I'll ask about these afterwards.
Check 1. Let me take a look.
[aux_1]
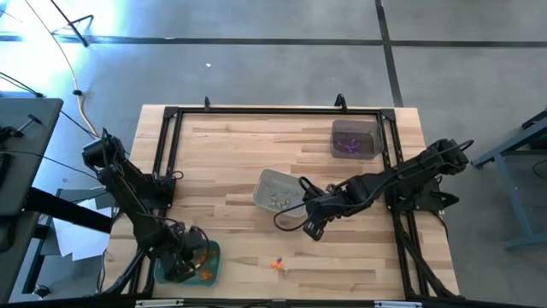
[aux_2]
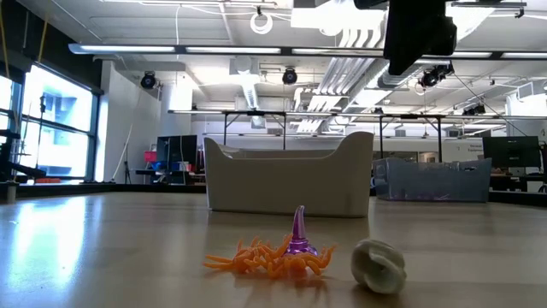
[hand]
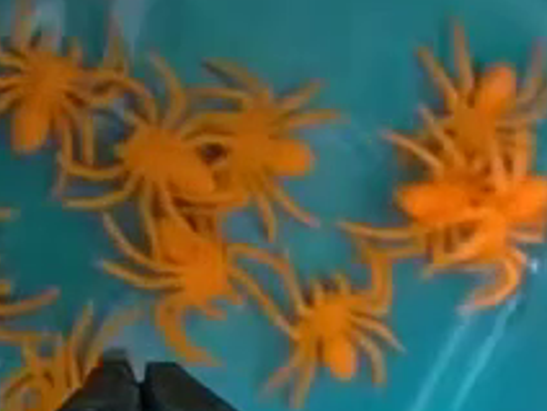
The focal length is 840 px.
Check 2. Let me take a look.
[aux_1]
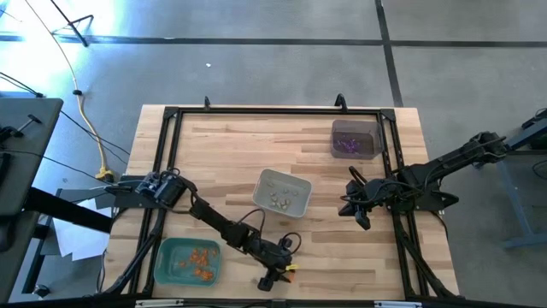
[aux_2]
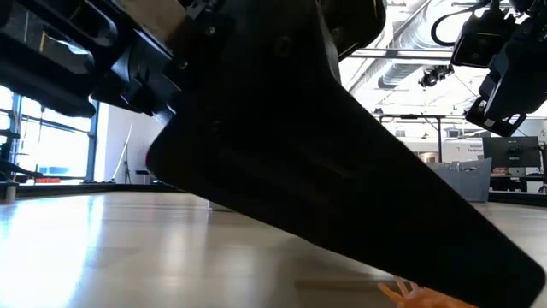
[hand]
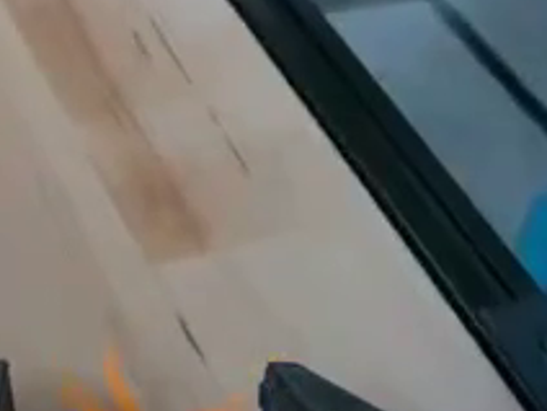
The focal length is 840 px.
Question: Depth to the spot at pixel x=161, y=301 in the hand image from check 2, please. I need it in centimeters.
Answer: about 12.3cm

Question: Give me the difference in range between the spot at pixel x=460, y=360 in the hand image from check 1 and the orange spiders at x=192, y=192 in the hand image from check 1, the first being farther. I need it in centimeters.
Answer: about 2.8cm

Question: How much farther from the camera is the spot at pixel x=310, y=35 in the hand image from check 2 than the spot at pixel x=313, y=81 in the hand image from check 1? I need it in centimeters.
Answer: 2.9cm

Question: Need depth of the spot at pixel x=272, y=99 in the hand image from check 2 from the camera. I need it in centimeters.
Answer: about 16.1cm

